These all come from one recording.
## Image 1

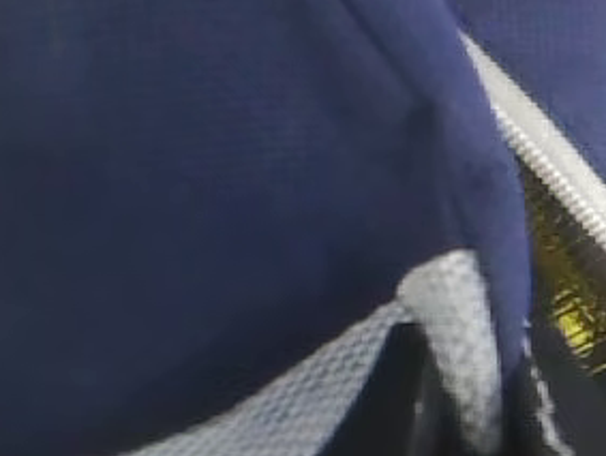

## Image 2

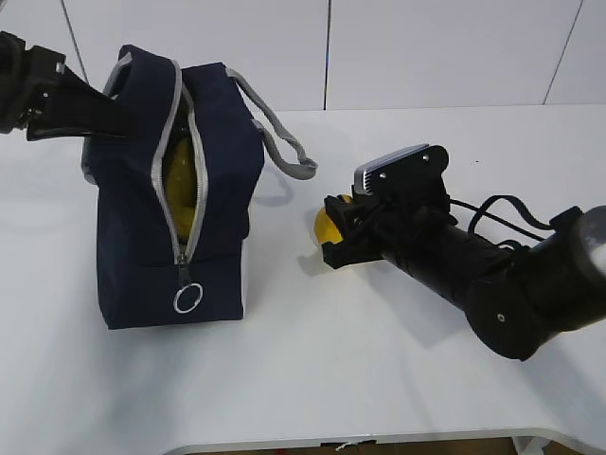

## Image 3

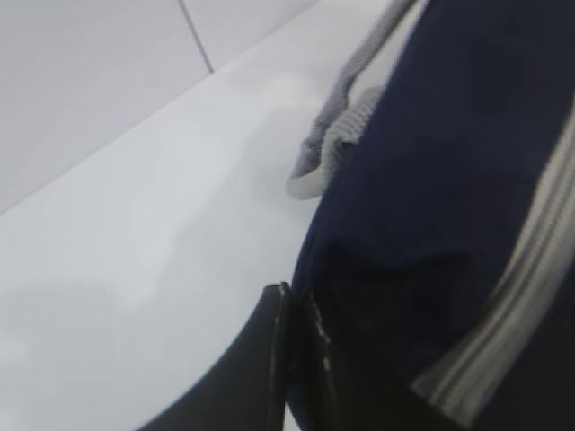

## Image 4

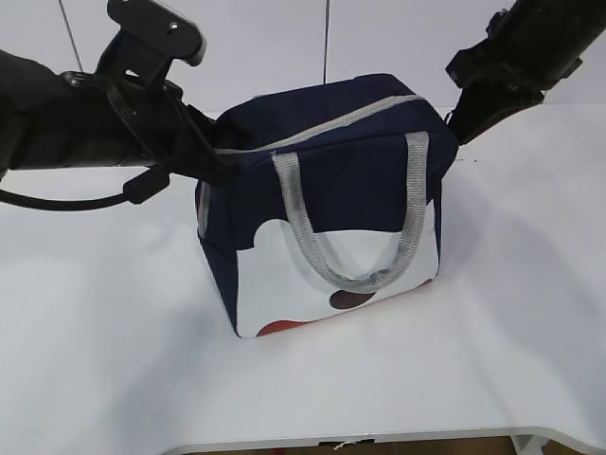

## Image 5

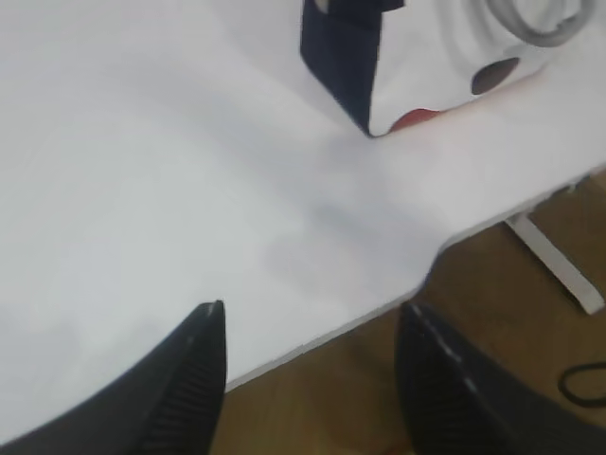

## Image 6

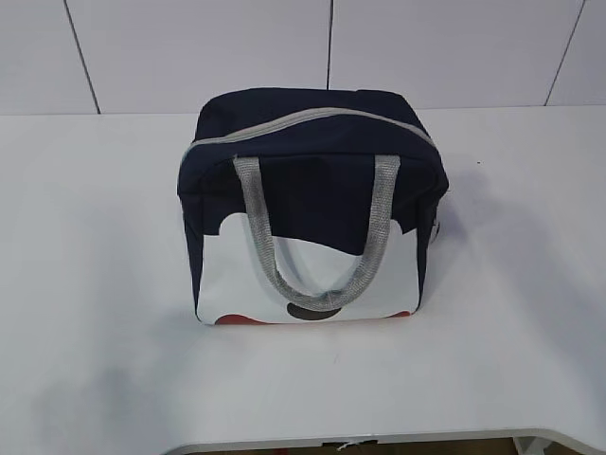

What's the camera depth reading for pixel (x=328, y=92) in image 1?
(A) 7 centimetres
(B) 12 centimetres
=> (B)
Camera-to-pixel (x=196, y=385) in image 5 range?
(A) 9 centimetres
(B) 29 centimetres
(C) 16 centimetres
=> (A)
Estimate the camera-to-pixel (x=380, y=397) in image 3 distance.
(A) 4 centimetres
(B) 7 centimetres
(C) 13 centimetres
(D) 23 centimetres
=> (B)
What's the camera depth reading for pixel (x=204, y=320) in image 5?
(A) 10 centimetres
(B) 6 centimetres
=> (A)
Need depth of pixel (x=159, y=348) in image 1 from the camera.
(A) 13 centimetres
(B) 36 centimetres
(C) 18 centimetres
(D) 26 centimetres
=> (A)
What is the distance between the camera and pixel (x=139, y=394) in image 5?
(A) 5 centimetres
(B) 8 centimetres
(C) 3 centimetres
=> (B)
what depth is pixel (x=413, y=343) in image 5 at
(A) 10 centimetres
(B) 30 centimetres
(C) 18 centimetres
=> (A)
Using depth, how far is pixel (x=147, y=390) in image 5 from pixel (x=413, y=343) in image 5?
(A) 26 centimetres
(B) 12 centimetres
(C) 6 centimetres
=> (C)
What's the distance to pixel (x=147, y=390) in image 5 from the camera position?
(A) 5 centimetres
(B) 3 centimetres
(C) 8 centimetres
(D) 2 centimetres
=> (C)
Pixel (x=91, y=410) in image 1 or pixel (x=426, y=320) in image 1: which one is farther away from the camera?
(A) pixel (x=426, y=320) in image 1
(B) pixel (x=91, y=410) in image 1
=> (B)
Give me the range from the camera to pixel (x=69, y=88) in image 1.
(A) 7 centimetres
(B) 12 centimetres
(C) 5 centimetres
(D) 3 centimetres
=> (B)
